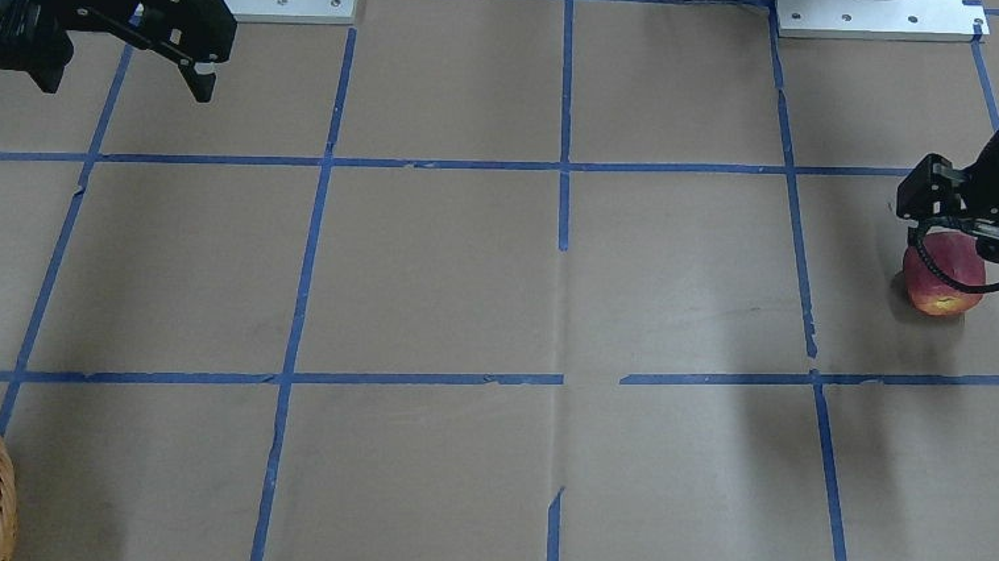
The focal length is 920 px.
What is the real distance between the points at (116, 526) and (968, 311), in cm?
79.1
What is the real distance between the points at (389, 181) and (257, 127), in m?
0.17
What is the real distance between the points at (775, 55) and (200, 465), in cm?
72.7
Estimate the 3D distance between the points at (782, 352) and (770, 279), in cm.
8.0
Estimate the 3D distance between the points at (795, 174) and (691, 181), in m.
0.11
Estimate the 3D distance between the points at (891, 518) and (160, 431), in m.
0.65
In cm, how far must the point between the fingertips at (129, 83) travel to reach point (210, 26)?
10.0
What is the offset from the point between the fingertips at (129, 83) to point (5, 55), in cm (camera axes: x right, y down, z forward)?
3.5, 1.6, -16.4
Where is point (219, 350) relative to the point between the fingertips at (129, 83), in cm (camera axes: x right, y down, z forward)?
-7.4, 19.9, 28.5
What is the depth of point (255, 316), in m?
0.87
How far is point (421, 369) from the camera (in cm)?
85.2
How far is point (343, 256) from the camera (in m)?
0.91
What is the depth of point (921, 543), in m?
0.80
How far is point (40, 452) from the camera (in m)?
0.80
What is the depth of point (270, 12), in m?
1.05
